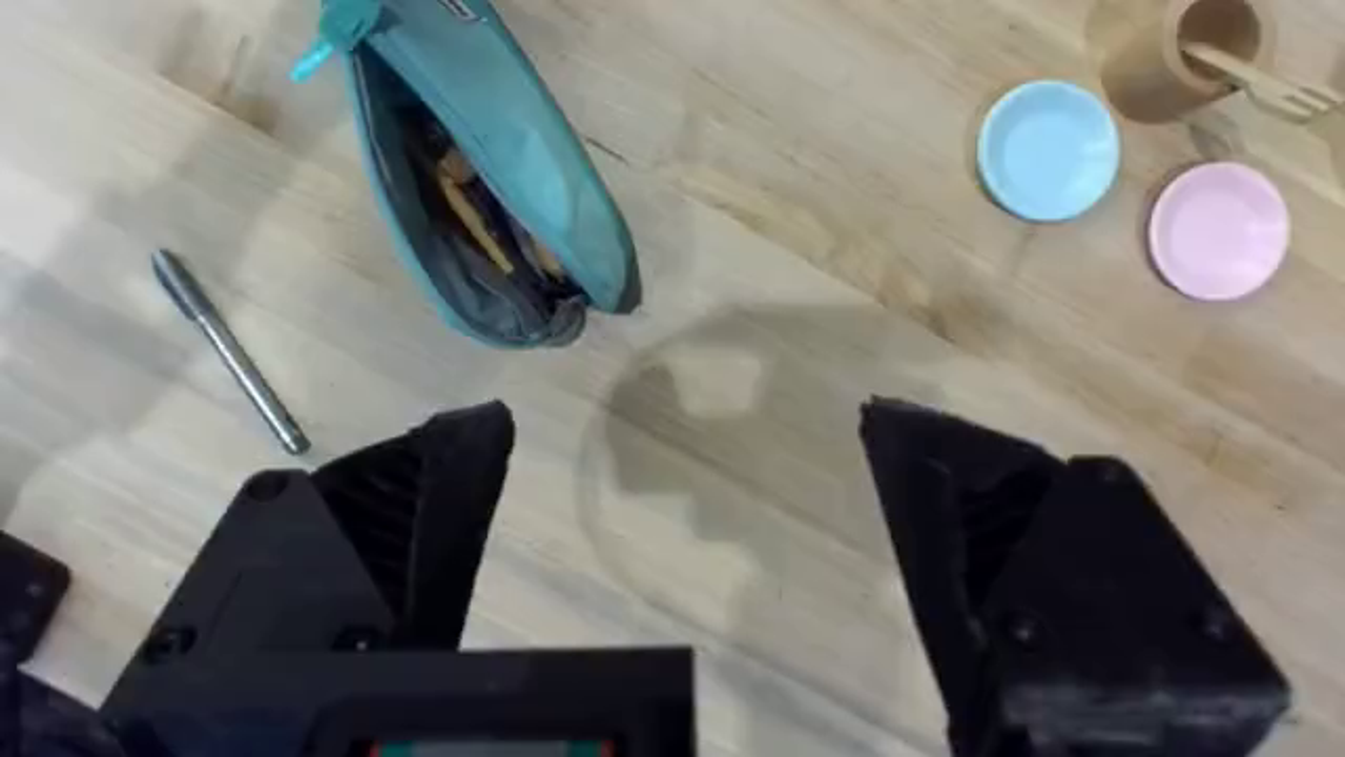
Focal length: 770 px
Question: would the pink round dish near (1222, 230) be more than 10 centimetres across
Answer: No.

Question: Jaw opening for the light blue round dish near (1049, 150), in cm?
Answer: 8.1

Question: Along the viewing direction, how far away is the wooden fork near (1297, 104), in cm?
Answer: 35.6

